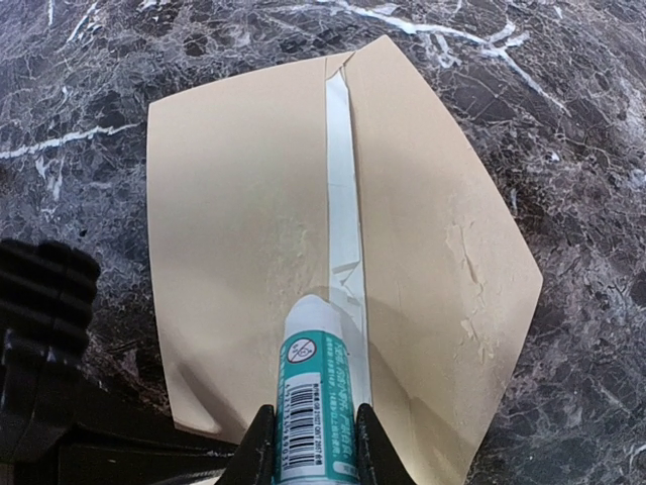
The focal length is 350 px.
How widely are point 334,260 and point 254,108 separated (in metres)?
0.079

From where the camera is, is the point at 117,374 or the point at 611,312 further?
the point at 117,374

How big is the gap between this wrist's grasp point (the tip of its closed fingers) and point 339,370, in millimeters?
17

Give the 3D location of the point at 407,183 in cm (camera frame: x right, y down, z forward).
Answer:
(3.7, -2.4, 13.4)

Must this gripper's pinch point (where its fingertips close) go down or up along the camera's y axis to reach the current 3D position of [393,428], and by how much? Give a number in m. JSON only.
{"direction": "down", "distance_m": 0.023}

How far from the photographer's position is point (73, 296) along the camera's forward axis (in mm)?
46

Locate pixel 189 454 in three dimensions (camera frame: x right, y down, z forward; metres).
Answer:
(-0.047, 0.080, 0.109)

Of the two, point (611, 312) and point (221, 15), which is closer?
point (611, 312)

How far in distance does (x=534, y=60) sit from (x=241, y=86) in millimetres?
147

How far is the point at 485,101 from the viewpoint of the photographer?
0.134 meters

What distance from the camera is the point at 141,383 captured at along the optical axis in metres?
0.149

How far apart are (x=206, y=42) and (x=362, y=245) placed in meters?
0.137

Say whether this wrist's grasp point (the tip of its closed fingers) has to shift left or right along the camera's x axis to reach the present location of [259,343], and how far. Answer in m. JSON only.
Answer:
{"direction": "left", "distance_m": 0.022}

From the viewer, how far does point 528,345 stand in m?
0.122

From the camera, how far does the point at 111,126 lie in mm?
167

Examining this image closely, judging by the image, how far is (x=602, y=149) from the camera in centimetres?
12.2

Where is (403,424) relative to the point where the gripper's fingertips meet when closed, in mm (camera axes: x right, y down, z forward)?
(36, 22, 31)

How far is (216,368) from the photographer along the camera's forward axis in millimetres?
140

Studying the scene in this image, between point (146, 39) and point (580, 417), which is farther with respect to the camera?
point (146, 39)

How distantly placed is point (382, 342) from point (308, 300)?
34mm

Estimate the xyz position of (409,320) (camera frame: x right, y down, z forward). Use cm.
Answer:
(3.7, 3.0, 12.9)

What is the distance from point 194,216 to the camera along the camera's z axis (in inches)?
5.89

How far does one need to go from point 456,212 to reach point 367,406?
0.083 meters

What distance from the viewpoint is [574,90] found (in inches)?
4.97

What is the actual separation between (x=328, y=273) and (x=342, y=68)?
9.3 cm
